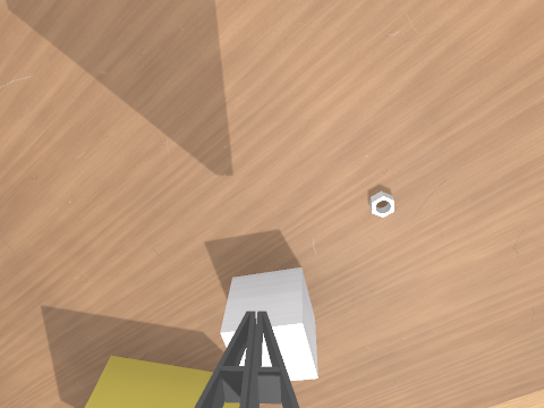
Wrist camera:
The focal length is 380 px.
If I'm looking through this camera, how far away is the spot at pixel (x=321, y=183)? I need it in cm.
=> around 17.1 cm
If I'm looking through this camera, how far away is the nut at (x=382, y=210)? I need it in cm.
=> around 17.4 cm
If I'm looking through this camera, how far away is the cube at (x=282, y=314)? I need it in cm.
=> around 17.0 cm
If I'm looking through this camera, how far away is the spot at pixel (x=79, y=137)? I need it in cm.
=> around 16.7 cm
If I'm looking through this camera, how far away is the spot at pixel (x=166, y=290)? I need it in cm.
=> around 21.0 cm
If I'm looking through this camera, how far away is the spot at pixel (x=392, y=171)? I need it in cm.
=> around 16.7 cm
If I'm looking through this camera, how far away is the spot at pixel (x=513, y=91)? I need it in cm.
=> around 14.7 cm
